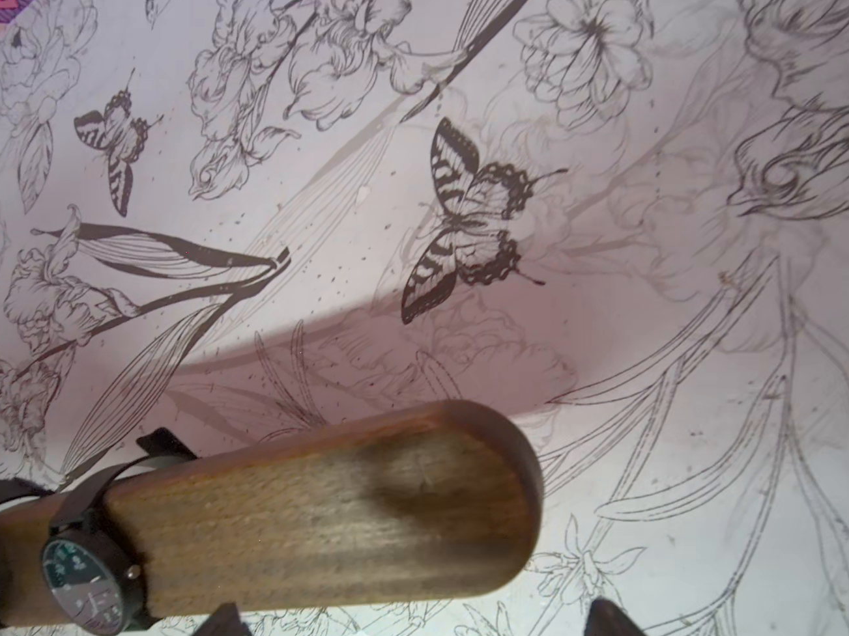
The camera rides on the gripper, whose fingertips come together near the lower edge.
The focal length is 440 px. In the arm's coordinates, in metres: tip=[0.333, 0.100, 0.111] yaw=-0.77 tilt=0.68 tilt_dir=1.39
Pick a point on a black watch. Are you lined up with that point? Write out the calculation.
Black watch: at (92, 570)
Where the gripper would land if it went straight down: (446, 599)
Gap right in the picture ≈ -0.124 m
Gap up in the picture ≈ -0.006 m, ignoring height (the point only appears above the landing spot because of the viewpoint)
Picture right, in the arm's axes = (cos(yaw), sin(yaw)) = (cos(-0.77), sin(-0.77)) = (0.718, -0.696)
Picture up, in the arm's axes = (-sin(yaw), cos(yaw)) = (0.696, 0.718)
Move = gap right × picture right + gap up × picture up = -0.124 × (0.718, -0.696) + (-0.006) × (0.696, 0.718) = (-0.093, 0.082) m
Target = tip + move = (0.333, 0.100) + (-0.093, 0.082) = (0.240, 0.182) m
Distance to move = √((-0.093)² + 0.082²) = 0.124 m
Lined up (within 0.02 m)? 0.124 ≥ 0.02, so no
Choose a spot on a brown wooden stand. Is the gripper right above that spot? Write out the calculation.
Brown wooden stand: at (392, 508)
Where the gripper would land if it went straight down: (446, 599)
Gap right in the picture ≈ -0.015 m
Gap up in the picture ≈ 0.021 m
Picture right, in the arm's axes = (cos(yaw), sin(yaw)) = (cos(-0.77), sin(-0.77)) = (0.718, -0.696)
Picture up, in the arm's axes = (-sin(yaw), cos(yaw)) = (0.696, 0.718)
Move = gap right × picture right + gap up × picture up = -0.015 × (0.718, -0.696) + 0.021 × (0.696, 0.718) = (0.004, 0.026) m
Target = tip + move = (0.333, 0.100) + (0.004, 0.026) = (0.337, 0.126) m
Distance to move = √(0.004² + 0.026²) = 0.026 m
Lined up (within 0.02 m)? 0.026 ≥ 0.02, so no
